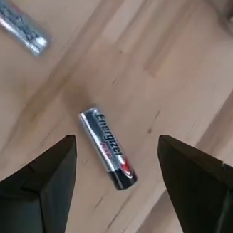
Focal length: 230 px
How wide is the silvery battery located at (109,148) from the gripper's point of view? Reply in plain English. The real-world width of the silvery battery located at (109,148) is close to 0.012 m.
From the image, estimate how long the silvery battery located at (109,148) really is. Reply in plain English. The maximum extent of the silvery battery located at (109,148) is roughly 0.050 m.
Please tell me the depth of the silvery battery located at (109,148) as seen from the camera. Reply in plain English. Looking through the camera, the silvery battery located at (109,148) is about 0.130 m away.
